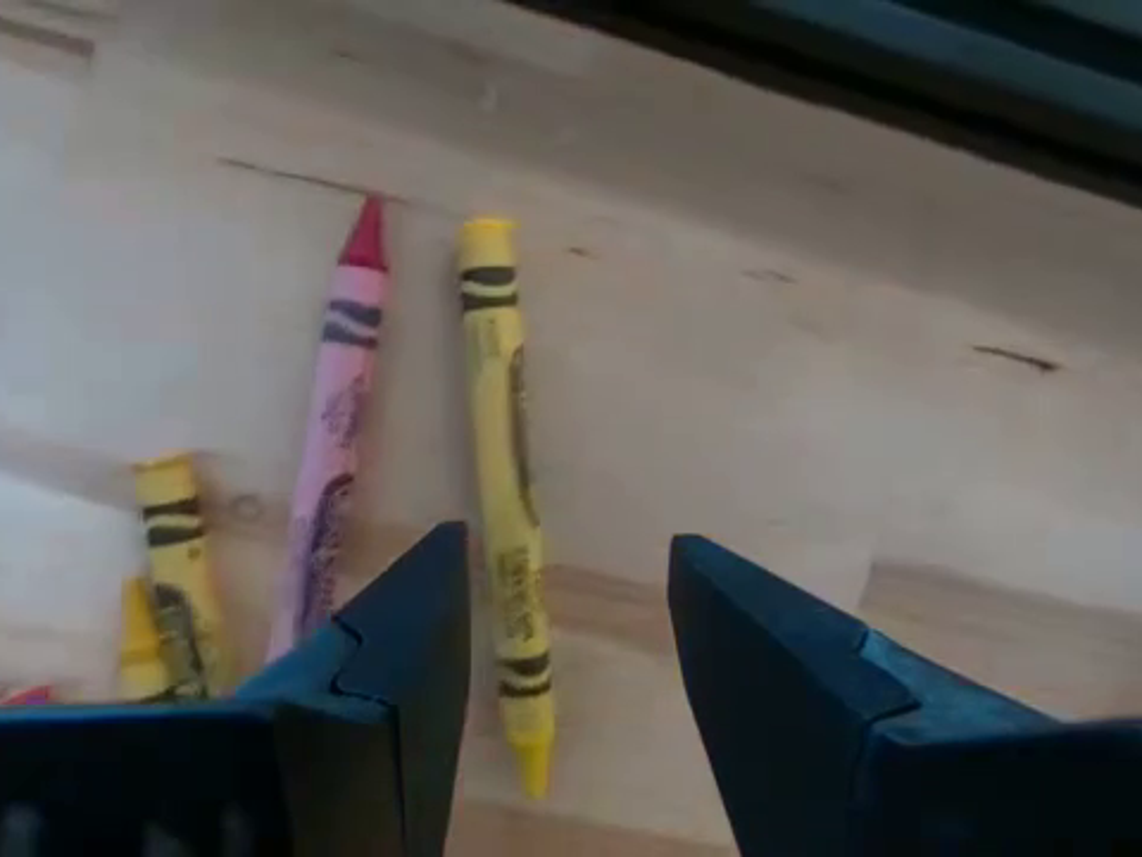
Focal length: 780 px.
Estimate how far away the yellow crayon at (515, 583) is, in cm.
12.8
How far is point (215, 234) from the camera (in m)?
0.126
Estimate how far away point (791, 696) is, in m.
0.071
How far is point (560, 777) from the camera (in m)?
0.131
